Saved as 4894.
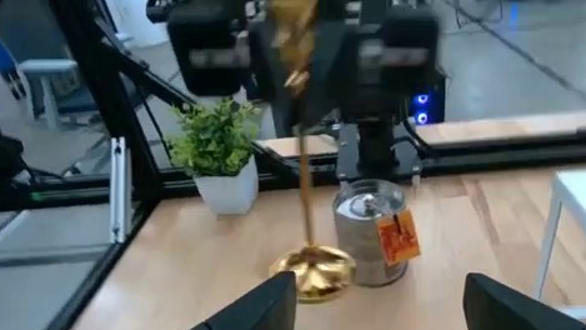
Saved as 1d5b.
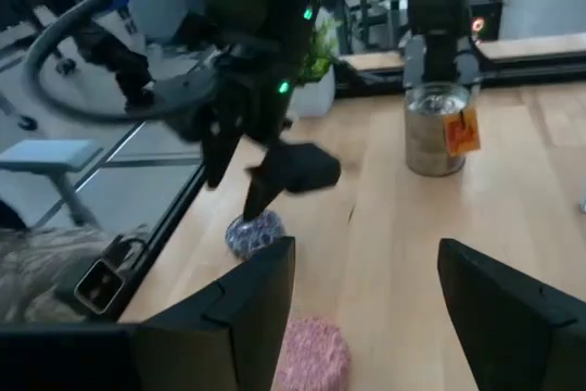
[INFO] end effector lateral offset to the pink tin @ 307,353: Left: 3.4 cm.
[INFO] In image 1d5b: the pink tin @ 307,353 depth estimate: 26.5 cm.
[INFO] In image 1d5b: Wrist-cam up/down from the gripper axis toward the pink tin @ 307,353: Down.
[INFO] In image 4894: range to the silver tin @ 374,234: 39.4 cm.
